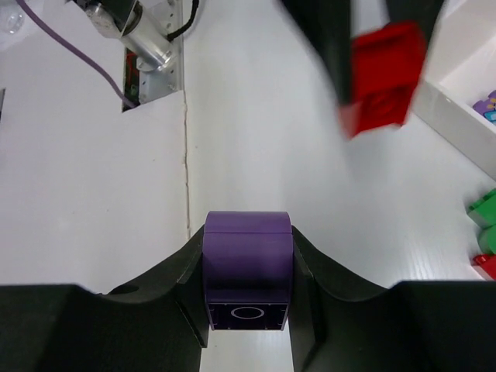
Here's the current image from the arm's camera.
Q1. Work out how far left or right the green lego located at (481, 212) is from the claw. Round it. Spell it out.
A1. Right by twenty-one centimetres

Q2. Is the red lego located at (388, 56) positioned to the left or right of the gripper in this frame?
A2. Right

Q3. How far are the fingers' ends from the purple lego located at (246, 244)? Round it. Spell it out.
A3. Four centimetres

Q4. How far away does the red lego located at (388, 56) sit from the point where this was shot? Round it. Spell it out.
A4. Fifteen centimetres

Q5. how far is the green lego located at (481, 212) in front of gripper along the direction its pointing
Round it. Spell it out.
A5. Eight centimetres

